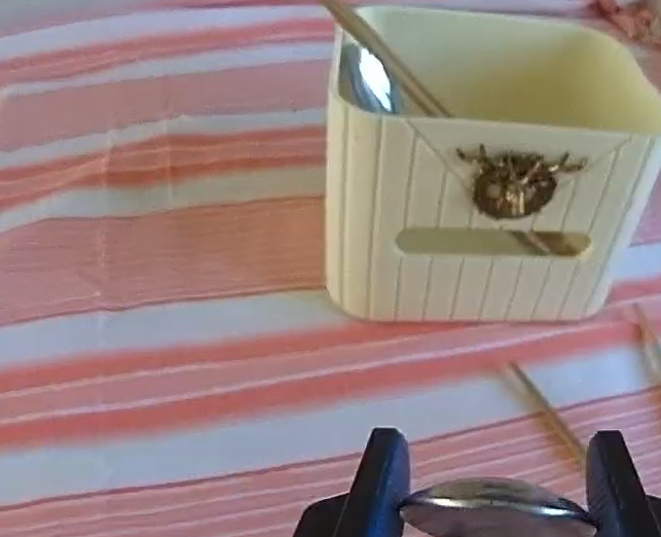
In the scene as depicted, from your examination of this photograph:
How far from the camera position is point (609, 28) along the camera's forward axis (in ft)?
2.088

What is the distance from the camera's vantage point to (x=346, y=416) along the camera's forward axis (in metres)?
0.290

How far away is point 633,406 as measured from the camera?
288 mm

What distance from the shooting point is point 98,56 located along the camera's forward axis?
0.555 meters

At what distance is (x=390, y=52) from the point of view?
1.054ft

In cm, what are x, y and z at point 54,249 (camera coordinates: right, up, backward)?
(-17.3, 1.2, -36.9)

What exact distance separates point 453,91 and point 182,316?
198 millimetres

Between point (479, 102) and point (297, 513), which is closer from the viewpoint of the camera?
point (297, 513)

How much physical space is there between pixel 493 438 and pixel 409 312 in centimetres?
8.0

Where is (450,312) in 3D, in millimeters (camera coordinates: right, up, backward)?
(62, -23, -325)

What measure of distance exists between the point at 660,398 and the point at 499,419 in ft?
0.296

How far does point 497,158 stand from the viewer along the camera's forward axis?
25.7 cm

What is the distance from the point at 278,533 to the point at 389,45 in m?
0.257

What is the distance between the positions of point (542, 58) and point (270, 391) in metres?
0.240

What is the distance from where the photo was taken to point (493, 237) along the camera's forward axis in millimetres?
289

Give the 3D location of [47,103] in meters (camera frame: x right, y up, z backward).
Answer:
(-0.249, 0.137, -0.496)

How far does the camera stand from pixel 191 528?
250 millimetres

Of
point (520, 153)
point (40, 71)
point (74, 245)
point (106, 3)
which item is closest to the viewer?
point (520, 153)

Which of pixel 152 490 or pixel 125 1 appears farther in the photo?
pixel 125 1

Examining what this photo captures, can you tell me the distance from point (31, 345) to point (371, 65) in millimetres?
233

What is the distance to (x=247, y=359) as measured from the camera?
31.4cm

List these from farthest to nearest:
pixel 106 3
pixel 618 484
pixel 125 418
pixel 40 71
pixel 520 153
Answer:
1. pixel 106 3
2. pixel 40 71
3. pixel 125 418
4. pixel 520 153
5. pixel 618 484

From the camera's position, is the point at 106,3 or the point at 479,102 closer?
the point at 479,102
